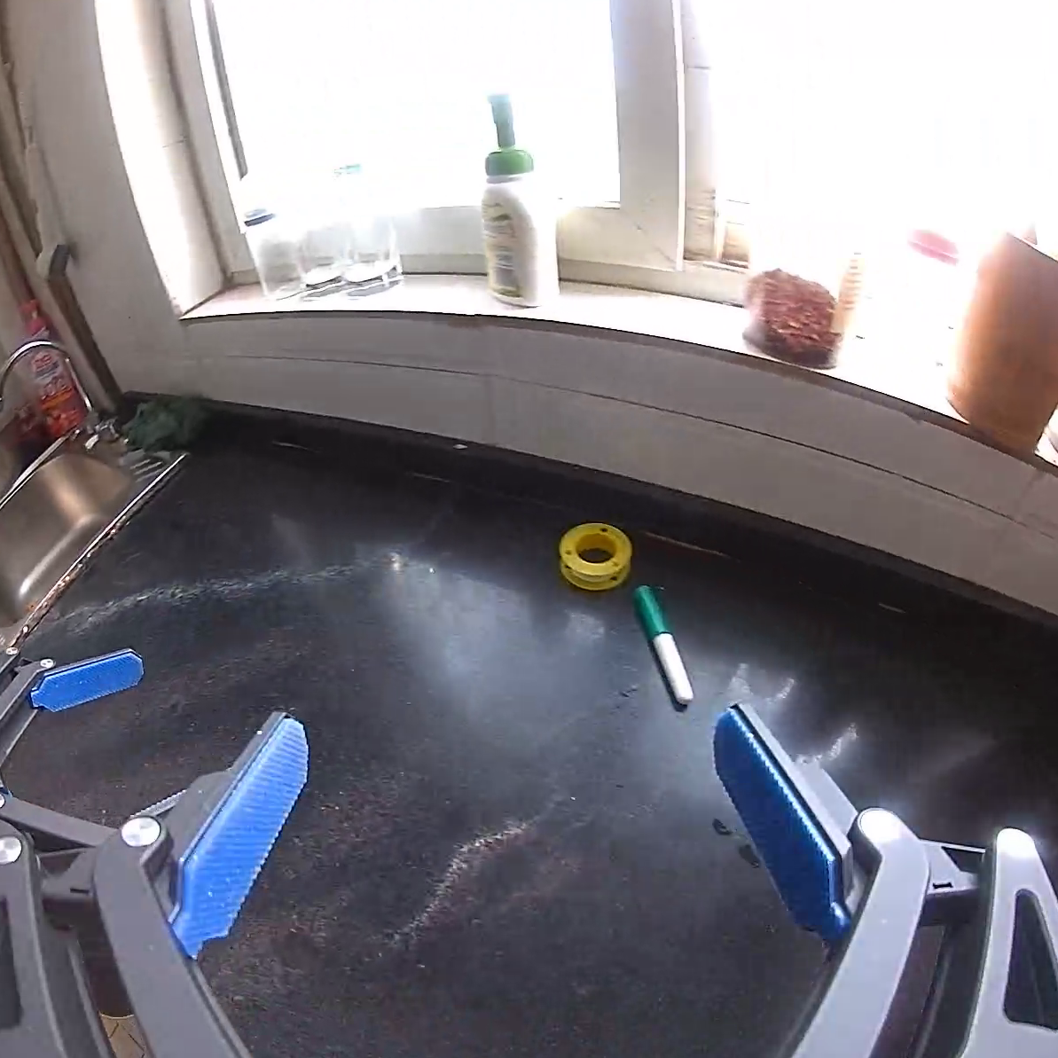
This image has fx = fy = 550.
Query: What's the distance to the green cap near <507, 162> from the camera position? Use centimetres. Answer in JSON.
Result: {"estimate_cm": 31.9}
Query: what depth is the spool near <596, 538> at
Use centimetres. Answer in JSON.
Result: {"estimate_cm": 44.6}
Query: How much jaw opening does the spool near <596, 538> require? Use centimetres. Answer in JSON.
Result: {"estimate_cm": 5.6}
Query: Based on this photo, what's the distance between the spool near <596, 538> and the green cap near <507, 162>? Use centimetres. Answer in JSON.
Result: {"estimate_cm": 31.1}
